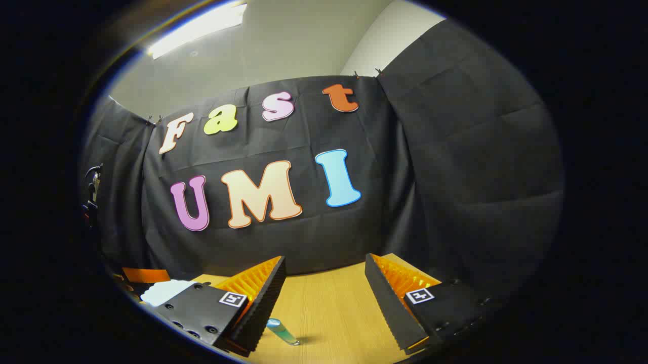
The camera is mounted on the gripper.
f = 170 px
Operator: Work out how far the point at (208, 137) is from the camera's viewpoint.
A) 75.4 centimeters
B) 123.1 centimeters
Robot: A) 75.4 centimeters
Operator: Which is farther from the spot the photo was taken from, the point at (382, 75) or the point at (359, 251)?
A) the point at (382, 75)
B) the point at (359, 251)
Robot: A) the point at (382, 75)
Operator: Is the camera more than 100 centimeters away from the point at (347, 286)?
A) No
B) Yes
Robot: A) No
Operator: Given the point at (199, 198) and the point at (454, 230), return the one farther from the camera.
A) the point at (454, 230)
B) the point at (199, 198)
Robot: B) the point at (199, 198)
